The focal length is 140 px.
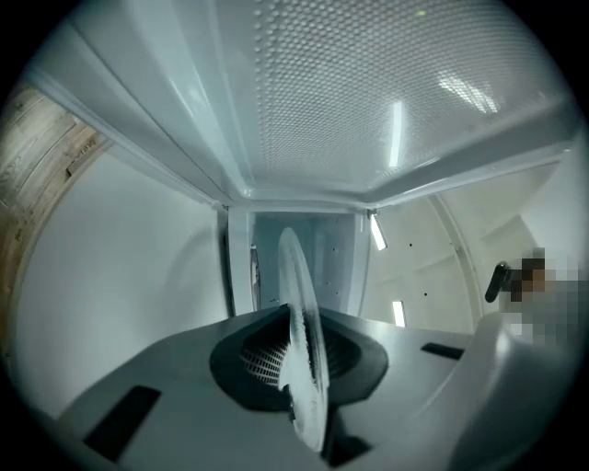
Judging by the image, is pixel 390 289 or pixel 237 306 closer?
pixel 237 306

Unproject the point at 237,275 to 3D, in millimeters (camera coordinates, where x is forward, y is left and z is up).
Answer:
(205, 91, -65)

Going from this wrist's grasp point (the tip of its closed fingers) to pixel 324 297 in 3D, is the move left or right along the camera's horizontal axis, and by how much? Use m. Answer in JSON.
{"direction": "right", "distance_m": 0.079}

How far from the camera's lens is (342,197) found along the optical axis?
171mm

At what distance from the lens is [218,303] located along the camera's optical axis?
0.600 feet

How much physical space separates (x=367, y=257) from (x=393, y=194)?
0.132 m

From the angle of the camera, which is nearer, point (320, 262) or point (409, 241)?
point (320, 262)

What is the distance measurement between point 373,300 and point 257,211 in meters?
4.109

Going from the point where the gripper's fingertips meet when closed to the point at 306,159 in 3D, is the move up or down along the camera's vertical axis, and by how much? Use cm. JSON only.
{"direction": "up", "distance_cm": 11.0}

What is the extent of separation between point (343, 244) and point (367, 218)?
69 mm

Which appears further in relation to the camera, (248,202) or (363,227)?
(363,227)

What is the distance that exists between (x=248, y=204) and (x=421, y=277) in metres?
3.150

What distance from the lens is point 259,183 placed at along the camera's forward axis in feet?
0.436

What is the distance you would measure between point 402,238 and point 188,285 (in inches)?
135.11

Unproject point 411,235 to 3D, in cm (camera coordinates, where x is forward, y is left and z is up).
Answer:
(232.5, -234.0, -2.8)

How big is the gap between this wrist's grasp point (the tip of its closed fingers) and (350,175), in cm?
11.8

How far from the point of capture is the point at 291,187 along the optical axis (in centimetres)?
14.7

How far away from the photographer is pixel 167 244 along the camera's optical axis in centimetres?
9.1

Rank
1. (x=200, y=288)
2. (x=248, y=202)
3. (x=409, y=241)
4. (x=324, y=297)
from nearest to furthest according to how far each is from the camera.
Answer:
1. (x=200, y=288)
2. (x=248, y=202)
3. (x=324, y=297)
4. (x=409, y=241)

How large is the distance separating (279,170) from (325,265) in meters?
0.341

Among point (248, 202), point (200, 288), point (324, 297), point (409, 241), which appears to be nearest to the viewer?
point (200, 288)

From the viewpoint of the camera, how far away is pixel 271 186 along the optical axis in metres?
0.142

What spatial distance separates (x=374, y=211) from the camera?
0.692 feet

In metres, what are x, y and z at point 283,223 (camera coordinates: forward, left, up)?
(0.442, 0.038, 0.037)

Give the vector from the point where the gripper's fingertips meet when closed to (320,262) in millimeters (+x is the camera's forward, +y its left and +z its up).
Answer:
(316, -70, -35)

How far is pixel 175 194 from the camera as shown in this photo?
0.098m
